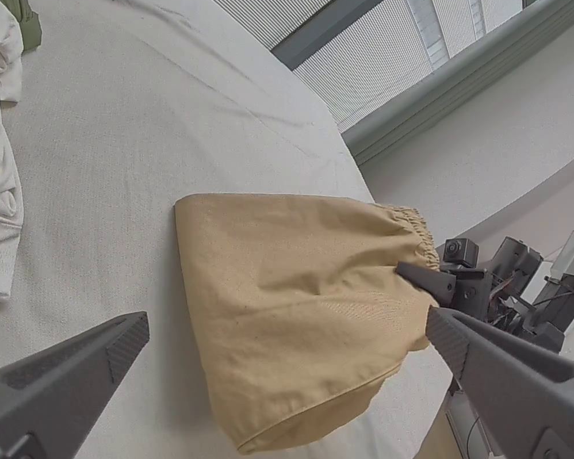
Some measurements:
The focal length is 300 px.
The range offset of pixel <504, 156> beyond pixel <30, 18> is 1426 millimeters.
The range offset of pixel <137, 271> beyond pixel <360, 398> is 76 millimeters.
The range offset of pixel <538, 87> beyond pixel <245, 79> is 787 millimeters.
The z-distance from the camera to pixel <39, 13> is 235 millimeters.
